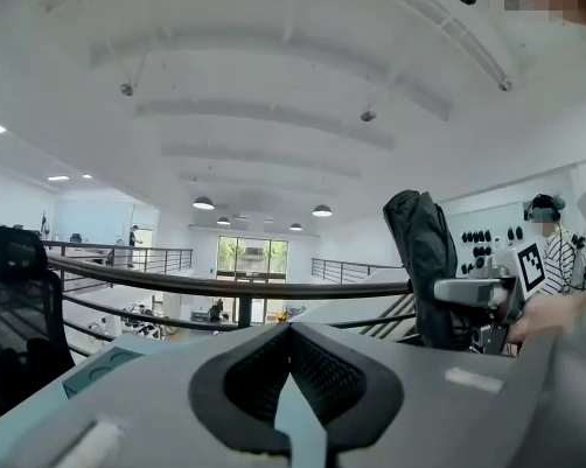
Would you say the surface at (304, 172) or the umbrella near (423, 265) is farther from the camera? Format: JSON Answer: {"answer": "surface at (304, 172)"}
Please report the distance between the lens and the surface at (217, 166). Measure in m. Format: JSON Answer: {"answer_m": 4.358}
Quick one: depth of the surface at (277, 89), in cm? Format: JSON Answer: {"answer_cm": 240.0}
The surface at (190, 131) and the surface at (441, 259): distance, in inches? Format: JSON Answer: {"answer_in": 175.7}
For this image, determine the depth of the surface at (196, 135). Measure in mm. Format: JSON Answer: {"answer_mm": 3363}
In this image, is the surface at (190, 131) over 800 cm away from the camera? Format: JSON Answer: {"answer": false}
